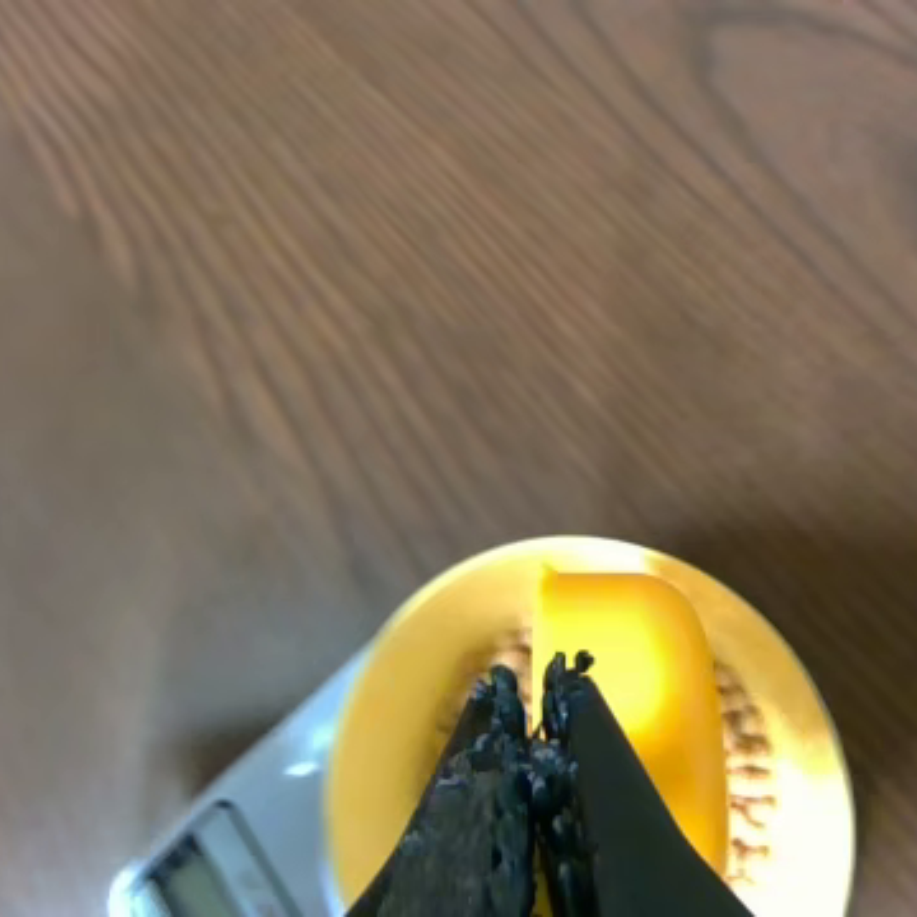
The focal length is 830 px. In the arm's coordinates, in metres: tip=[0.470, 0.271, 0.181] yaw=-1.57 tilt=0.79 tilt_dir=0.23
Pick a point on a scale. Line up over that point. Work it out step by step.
Scale: pixel (253, 857)
Spot straight below the gripper: (635, 749)
Error right in the image ≈ -0.122 m
Error up in the image ≈ -0.035 m
Image right, in the arm's axes = (cos(yaw), sin(yaw)) = (cos(-1.57), sin(-1.57)) = (0.001, -1.000)
Image up, in the arm's axes = (-sin(yaw), cos(yaw)) = (1.000, 0.001)
Move = error right · image right + error up · image up = -0.122 · (0.001, -1.000) + (-0.035) · (1.000, 0.001) = (-0.035, 0.122) m
Goal = tip + move = (0.470, 0.271) + (-0.035, 0.122) = (0.435, 0.393) m
Distance to move = √((-0.035)² + 0.122²) = 0.127 m
Lined up before moving (within 0.02 m)? 0.127 ≥ 0.02, so no
